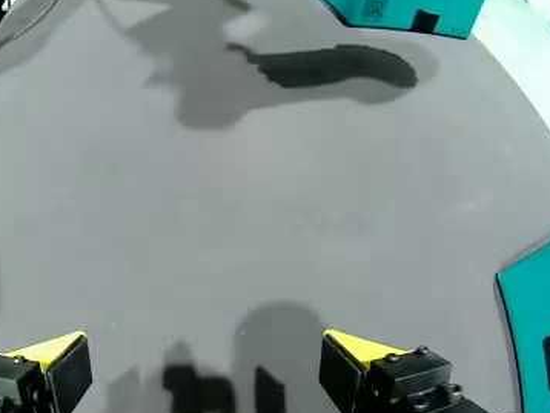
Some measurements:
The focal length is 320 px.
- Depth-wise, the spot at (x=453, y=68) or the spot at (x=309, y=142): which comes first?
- the spot at (x=309, y=142)
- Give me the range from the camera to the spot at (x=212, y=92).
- 339mm
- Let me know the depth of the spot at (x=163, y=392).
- 196mm
